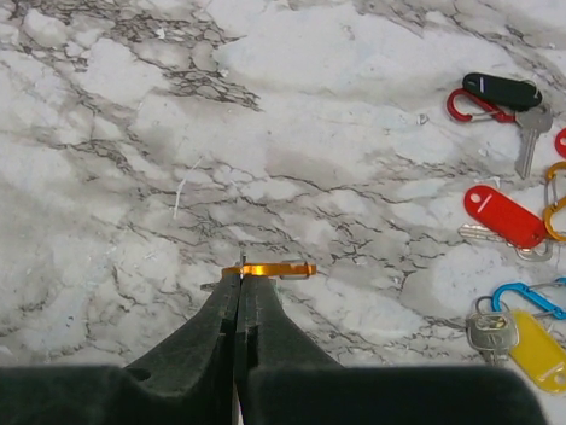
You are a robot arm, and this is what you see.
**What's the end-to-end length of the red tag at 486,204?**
around 0.049 metres

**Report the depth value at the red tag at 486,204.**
around 0.277 metres

